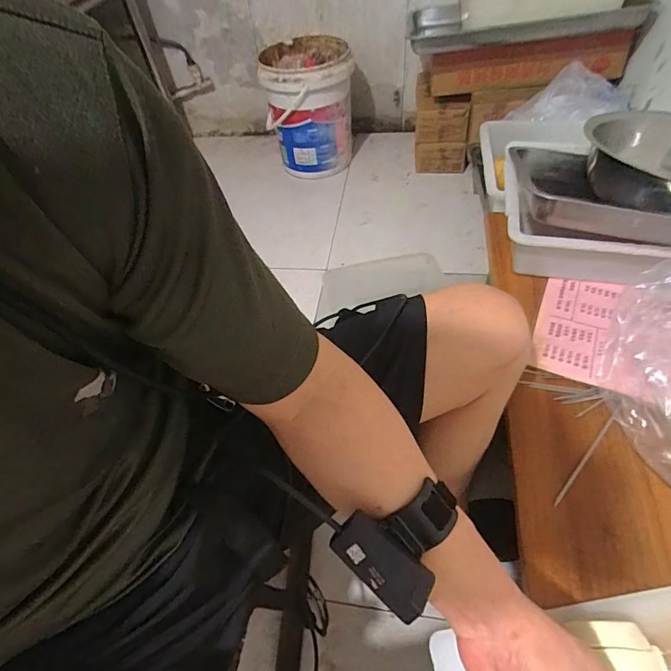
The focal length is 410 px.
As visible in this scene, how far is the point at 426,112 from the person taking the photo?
129.5 cm

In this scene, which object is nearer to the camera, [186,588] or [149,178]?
[149,178]

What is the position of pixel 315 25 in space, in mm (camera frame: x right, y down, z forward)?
(-61, -931, 1239)

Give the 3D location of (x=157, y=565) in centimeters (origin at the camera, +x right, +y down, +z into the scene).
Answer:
(-13.9, 18.0, 32.2)

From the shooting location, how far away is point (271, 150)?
59.21 inches

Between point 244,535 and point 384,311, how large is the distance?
263 millimetres

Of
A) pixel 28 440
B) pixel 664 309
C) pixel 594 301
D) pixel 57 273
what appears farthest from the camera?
pixel 594 301

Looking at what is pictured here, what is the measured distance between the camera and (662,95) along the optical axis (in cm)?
101.0

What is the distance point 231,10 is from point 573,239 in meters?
1.285

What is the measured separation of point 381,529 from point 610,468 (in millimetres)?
350

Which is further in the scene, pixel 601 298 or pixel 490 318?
pixel 601 298

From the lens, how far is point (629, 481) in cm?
47.5

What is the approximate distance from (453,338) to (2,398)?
1.137ft

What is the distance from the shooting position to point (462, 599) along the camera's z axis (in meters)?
0.297

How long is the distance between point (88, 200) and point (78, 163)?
0.56 inches

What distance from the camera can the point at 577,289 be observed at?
653 millimetres

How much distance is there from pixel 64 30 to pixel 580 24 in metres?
1.361

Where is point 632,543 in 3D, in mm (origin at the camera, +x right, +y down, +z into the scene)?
(316, 221, 440)

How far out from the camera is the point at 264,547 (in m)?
0.389

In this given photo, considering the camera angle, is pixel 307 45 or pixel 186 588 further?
pixel 307 45

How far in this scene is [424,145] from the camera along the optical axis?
53.69 inches

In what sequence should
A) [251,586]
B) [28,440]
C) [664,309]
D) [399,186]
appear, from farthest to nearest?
1. [399,186]
2. [664,309]
3. [251,586]
4. [28,440]

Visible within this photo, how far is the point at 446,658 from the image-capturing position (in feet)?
1.292
